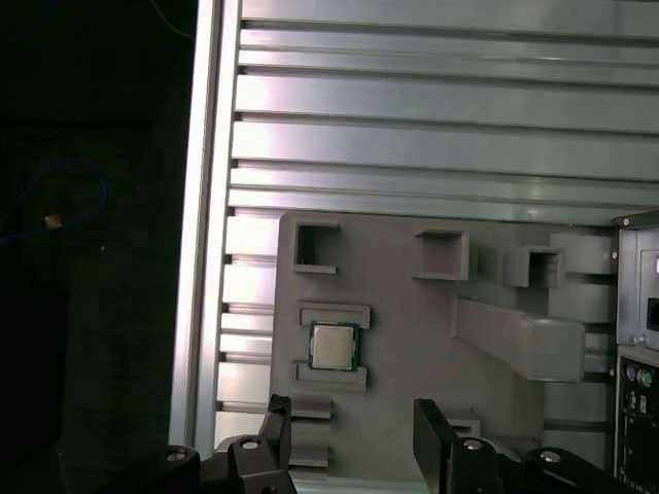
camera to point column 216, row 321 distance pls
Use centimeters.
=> 33.3
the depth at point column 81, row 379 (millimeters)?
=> 1185
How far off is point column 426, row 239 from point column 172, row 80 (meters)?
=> 1.165
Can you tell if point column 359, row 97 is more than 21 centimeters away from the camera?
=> Yes
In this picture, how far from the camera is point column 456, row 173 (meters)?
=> 0.336
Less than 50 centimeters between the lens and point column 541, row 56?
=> Yes
